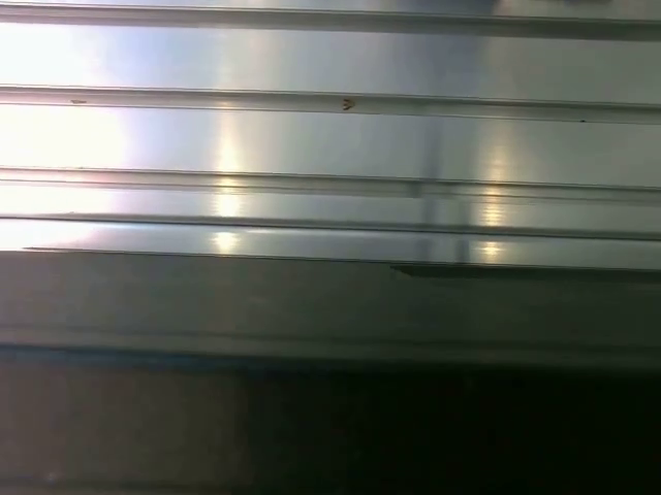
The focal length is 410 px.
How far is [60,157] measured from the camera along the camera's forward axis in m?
0.201

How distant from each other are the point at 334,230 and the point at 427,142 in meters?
0.079

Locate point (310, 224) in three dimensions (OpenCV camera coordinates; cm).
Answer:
(-1.1, -1.7, 24.5)

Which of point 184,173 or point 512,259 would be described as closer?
point 184,173

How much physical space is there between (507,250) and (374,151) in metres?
0.123

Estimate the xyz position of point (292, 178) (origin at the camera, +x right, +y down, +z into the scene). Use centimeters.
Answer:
(-1.8, -3.7, 20.8)

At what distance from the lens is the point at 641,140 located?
19.7cm

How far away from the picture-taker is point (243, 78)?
19.7 centimetres

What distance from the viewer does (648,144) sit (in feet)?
0.647

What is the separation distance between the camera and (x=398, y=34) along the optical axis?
19.5cm

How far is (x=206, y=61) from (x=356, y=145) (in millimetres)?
84

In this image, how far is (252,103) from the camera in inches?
7.81

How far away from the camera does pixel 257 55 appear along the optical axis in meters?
0.196

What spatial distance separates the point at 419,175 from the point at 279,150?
0.230 ft

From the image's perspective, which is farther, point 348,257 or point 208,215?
point 348,257

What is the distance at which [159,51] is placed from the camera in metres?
0.197

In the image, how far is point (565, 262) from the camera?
262 mm

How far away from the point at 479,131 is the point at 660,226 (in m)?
0.111

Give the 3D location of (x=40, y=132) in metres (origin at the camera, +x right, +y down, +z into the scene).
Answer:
(-0.142, -0.059, 0.200)

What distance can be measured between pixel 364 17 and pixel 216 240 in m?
0.136

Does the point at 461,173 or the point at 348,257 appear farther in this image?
the point at 348,257
